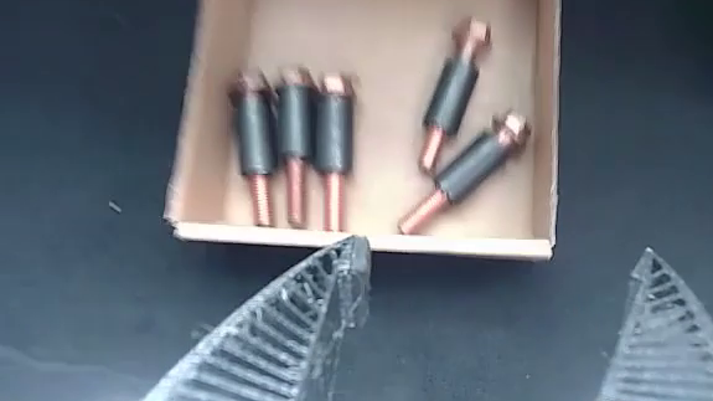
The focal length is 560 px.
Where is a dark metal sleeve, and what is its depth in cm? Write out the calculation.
Pixel: (459, 76)
Endpoints: (440, 126), (463, 63)
Apparent size = sqrt((463 - 440)^2 + (126 - 63)^2) = 67 px
Real size ≈ 3.3 cm
Depth = focal length * real size / apparent size = 560 * 3.3 / 67 = 27.6 cm
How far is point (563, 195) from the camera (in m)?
0.271
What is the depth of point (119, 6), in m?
0.311
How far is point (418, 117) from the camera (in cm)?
28.2
